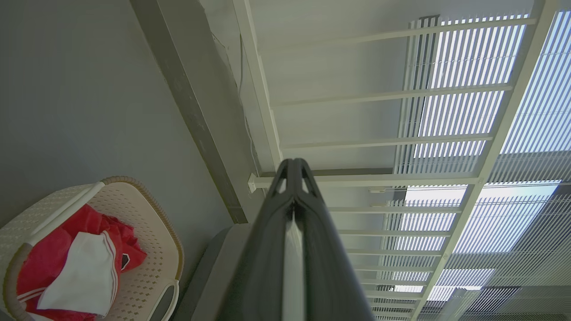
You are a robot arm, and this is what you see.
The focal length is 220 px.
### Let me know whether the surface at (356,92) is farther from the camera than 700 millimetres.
yep

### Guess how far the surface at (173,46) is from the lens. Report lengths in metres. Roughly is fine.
0.57 metres

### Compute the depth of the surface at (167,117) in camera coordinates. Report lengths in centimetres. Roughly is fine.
64 centimetres

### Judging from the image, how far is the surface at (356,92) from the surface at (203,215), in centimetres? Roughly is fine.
80 centimetres

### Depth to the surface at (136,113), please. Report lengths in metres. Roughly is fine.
0.54 metres

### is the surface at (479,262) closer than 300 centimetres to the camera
yep

